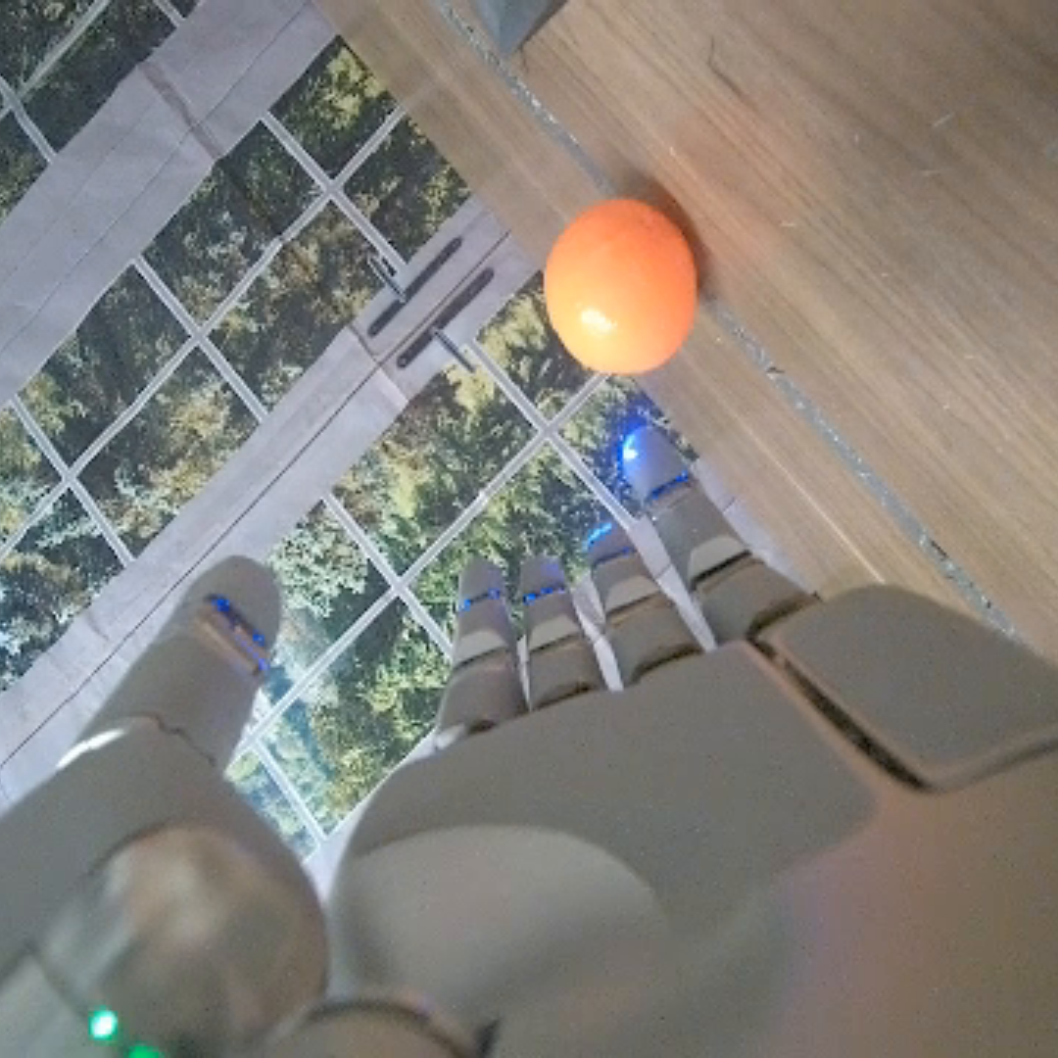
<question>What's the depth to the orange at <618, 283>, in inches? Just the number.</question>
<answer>11.7</answer>
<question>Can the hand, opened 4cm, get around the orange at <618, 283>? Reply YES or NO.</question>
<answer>NO</answer>
